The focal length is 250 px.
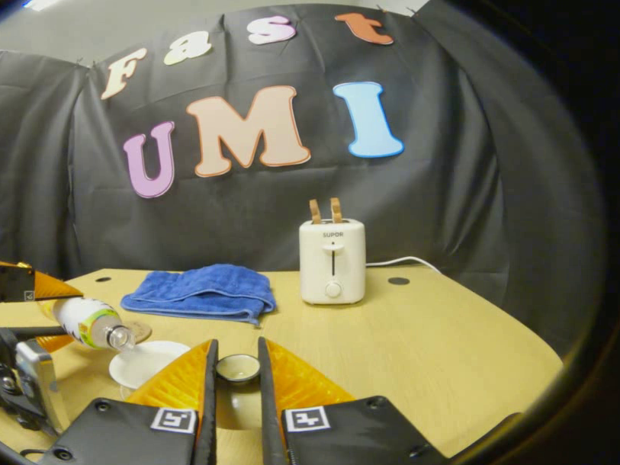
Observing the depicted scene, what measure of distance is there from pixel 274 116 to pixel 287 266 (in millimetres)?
575

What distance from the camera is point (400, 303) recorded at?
1.525 ft

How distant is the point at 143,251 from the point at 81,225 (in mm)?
451

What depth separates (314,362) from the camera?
282mm

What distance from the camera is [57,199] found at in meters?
0.699

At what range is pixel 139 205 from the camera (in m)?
0.805

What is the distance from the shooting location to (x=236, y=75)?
73.0 centimetres

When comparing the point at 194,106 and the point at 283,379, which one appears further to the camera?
the point at 194,106

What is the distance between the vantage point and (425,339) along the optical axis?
0.315m

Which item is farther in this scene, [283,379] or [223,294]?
[223,294]

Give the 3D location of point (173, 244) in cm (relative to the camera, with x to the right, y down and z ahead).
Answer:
(-50.5, 4.8, 81.2)

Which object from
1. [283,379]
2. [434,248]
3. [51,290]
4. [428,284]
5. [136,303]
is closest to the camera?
[283,379]

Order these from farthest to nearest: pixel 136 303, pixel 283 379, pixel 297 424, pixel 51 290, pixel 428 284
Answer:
pixel 428 284 > pixel 136 303 > pixel 51 290 > pixel 283 379 > pixel 297 424

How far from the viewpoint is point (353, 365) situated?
0.887ft

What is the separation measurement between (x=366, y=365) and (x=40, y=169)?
4.871 ft

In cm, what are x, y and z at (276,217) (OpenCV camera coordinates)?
(-10.7, -5.4, 78.3)

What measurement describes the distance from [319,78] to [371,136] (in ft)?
0.999

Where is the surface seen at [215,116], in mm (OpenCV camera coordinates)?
(-308, -484, 747)

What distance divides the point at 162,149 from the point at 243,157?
0.344m

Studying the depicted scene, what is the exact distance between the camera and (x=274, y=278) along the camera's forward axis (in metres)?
0.671

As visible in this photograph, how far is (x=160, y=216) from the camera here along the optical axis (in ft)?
2.641

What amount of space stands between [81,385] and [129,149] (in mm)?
1020

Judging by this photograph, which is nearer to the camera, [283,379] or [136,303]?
[283,379]
